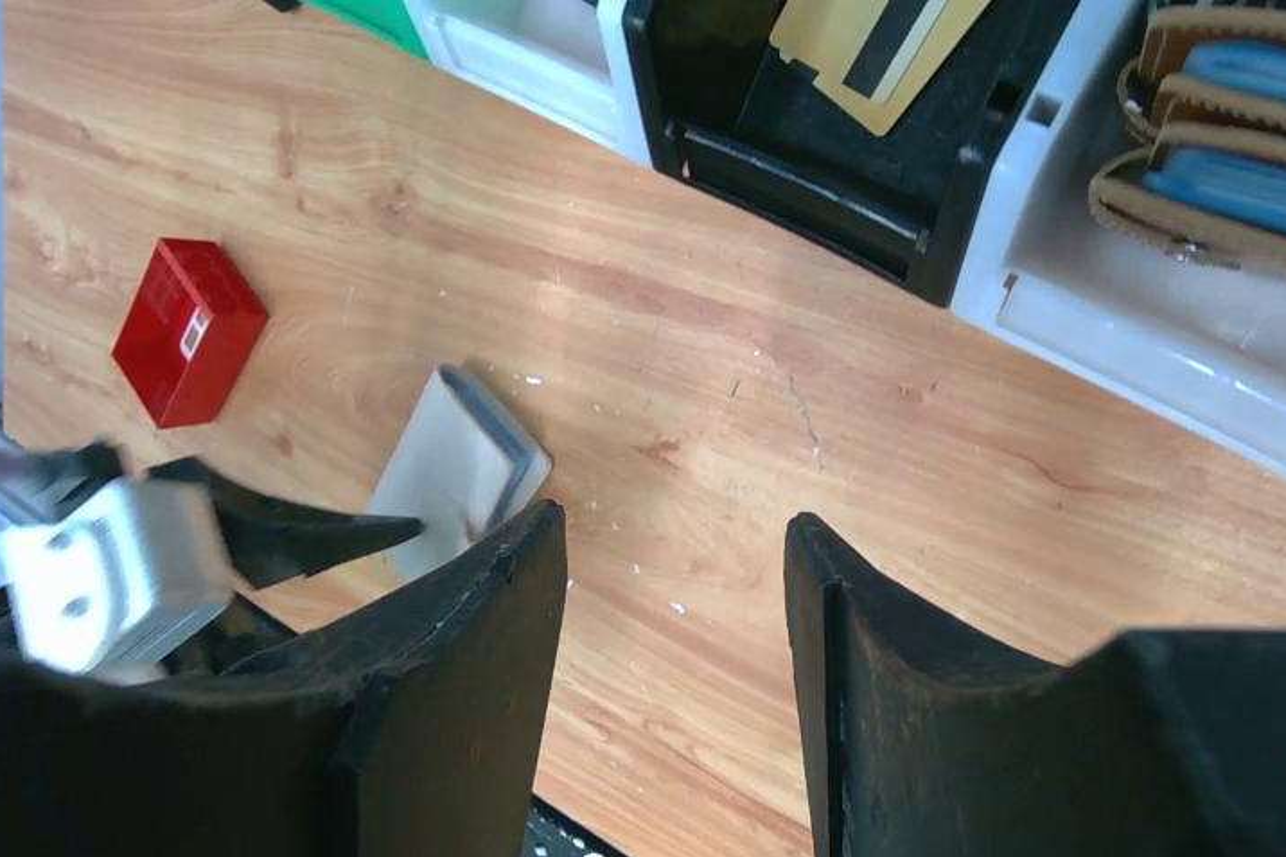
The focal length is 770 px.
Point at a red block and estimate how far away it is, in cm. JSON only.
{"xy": [194, 322], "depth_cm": 45.6}
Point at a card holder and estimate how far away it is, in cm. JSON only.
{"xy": [1211, 241], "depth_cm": 16.5}
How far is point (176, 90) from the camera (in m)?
0.47
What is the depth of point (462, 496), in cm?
37.7
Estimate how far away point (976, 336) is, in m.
0.27
